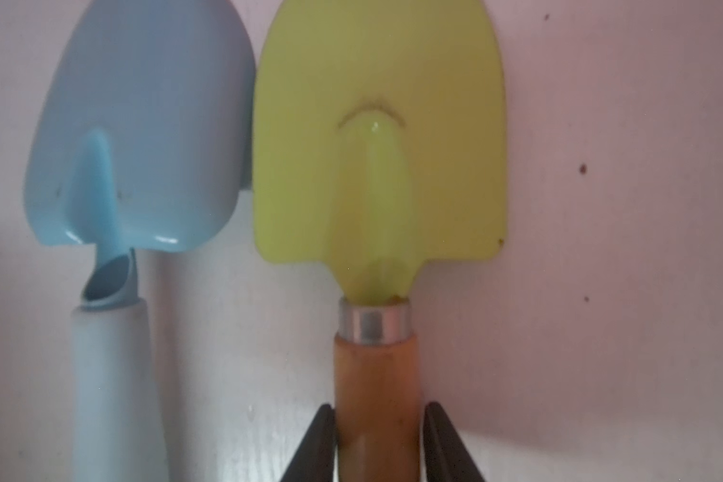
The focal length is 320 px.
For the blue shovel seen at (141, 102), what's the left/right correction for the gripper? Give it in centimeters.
Left: 6.5 cm
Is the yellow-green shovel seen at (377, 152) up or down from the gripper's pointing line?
Up
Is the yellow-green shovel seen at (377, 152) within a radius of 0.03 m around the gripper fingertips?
No
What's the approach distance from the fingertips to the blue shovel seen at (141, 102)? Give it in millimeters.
30 mm
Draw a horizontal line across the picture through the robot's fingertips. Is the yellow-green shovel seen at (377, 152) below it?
No
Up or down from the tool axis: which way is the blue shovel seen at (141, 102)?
Up
